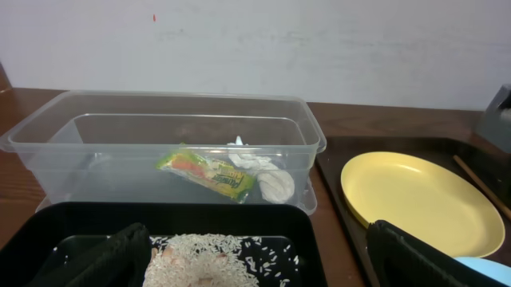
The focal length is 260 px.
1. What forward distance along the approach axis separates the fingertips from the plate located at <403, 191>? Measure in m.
Estimated 0.221 meters.
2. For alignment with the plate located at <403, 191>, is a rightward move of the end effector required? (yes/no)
yes
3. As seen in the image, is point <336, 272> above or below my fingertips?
Point <336, 272> appears below the fingertips in the image.
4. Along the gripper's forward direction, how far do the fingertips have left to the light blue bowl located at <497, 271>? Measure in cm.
7.7 centimeters or so.
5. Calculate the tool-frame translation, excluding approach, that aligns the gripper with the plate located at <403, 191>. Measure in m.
It's 0.202 meters right and 0.144 meters down in the gripper's frame.
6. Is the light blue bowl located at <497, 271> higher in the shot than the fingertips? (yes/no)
No.
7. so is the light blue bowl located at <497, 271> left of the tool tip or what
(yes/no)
no
